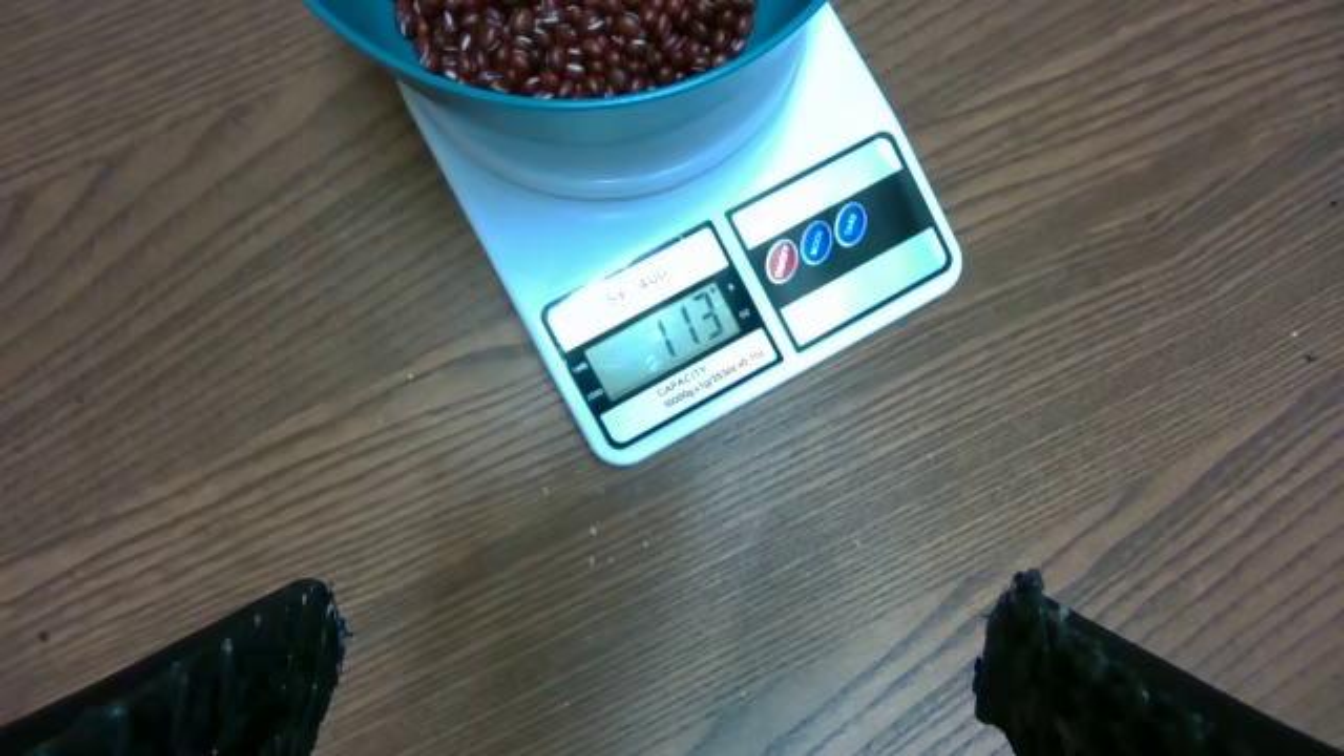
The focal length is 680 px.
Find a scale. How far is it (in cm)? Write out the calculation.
Location: (710, 255)
Edge pixels: (504, 283), (877, 85)
Size in pixels = √((877 - 504)² + (283 - 85)²) = 422 px
Real size ≈ 15.0 cm
Depth = focal length · real size / size in pixels = 680 · 15.0 / 422 = 24.2 cm
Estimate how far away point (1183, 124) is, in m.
0.273
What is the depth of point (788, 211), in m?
0.239
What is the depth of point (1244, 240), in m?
0.270
